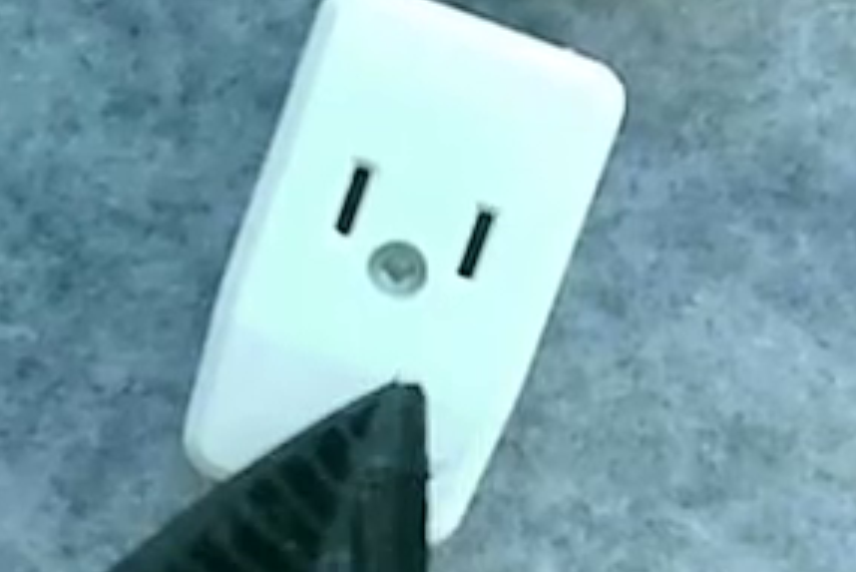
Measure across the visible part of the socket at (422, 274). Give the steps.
Real span ≈ 3.1 cm
Endpoints: (247, 212), (546, 318)
Span in the image = √((546 − 247)² + (318 − 212)²) = 317 px
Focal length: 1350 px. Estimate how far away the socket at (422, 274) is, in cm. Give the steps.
Distance from the camera = focal length × real span ÷ span in the image = 1350 × 3.1 ÷ 317 = 13.2 cm
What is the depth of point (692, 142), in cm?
15.5
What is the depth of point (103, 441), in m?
0.146
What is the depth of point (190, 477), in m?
0.147
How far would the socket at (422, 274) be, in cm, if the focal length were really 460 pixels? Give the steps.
Distance from the camera = focal length × real span ÷ span in the image = 460 × 3.1 ÷ 317 = 4.5 cm
